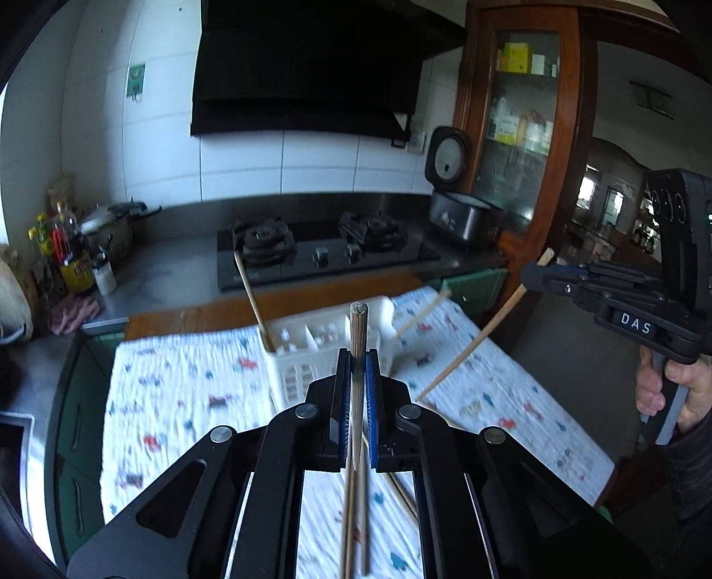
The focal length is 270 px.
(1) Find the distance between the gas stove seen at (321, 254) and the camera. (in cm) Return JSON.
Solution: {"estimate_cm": 82.7}
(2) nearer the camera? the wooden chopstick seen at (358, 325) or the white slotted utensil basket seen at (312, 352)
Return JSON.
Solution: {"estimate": "wooden chopstick"}
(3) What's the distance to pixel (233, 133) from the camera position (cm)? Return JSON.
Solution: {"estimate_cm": 83.7}
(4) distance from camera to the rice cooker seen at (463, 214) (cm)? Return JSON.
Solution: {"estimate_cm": 102.6}
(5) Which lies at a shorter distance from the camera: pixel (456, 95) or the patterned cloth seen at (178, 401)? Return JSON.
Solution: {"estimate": "patterned cloth seen at (178, 401)"}
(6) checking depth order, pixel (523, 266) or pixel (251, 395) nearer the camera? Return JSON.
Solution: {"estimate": "pixel (251, 395)"}
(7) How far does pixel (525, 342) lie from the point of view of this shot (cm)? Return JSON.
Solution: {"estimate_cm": 187.6}
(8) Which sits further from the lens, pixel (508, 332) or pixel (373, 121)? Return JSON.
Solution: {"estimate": "pixel (508, 332)"}
